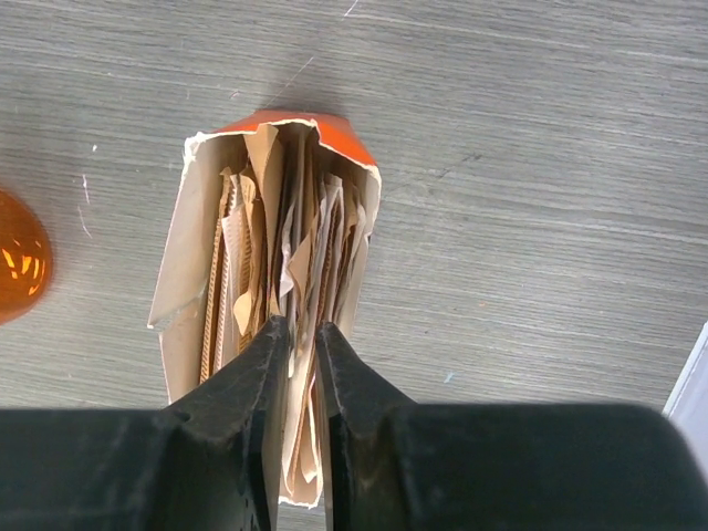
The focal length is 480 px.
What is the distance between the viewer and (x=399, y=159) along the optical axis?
0.27 m

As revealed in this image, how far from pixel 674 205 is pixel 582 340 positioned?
0.303 feet

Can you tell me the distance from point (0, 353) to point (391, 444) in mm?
358

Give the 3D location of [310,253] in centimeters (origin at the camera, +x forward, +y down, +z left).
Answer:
(15.4, -0.4, 1.4)

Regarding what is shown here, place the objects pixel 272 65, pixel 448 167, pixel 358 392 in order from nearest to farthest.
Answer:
pixel 358 392, pixel 272 65, pixel 448 167

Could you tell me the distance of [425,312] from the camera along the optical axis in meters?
0.30

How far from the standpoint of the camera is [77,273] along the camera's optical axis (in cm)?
28.3

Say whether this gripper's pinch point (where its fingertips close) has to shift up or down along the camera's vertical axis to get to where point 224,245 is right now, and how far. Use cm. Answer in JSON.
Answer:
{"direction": "up", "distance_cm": 2.6}

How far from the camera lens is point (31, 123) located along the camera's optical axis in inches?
9.90

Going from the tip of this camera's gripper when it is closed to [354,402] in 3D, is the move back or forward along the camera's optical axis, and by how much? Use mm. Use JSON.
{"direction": "back", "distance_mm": 66}

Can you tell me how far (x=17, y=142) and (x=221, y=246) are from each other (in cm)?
19.3

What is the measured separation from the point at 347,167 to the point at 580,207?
18.0 centimetres

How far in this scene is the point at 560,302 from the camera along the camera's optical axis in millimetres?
301

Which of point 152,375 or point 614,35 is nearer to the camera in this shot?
point 614,35

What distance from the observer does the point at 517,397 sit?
32.4 cm

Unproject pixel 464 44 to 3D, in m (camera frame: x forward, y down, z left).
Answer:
(0.249, -0.112, -0.055)

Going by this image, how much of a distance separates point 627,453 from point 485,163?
251 millimetres

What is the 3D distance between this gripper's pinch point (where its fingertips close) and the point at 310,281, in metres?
0.02

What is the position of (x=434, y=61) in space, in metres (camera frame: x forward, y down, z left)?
(0.251, -0.105, -0.041)

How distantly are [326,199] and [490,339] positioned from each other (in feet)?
0.63

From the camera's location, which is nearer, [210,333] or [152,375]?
[210,333]

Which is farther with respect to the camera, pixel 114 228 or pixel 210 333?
pixel 114 228

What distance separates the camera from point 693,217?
0.28m

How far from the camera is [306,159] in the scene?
157 millimetres

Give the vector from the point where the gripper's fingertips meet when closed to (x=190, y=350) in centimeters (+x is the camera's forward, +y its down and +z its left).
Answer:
(1.0, 0.9, 3.8)

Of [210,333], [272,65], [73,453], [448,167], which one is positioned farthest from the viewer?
[448,167]

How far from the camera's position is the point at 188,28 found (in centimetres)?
24.0
